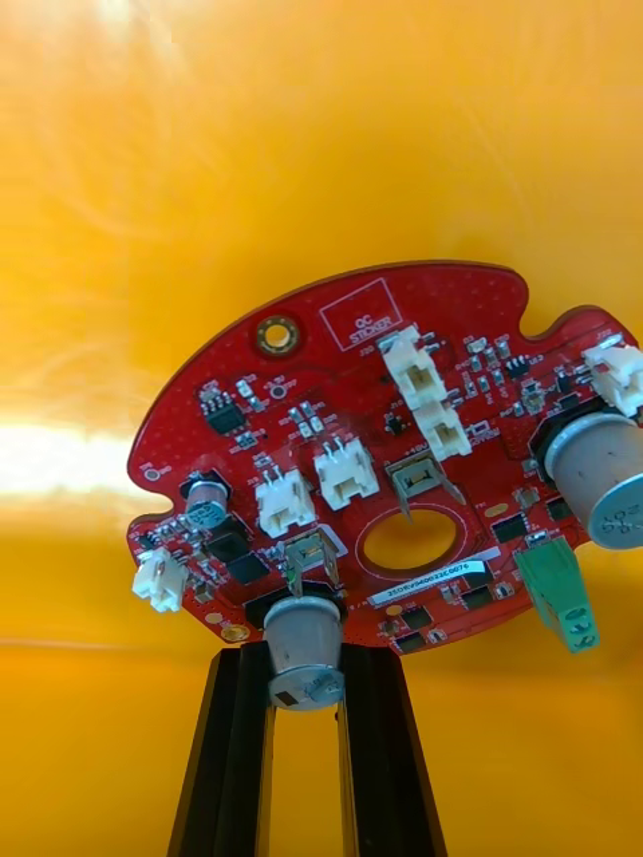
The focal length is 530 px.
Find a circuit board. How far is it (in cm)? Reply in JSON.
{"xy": [318, 382], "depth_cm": 9.0}
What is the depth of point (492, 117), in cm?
8.6
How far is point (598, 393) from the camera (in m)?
0.091
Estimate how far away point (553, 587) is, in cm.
10.7
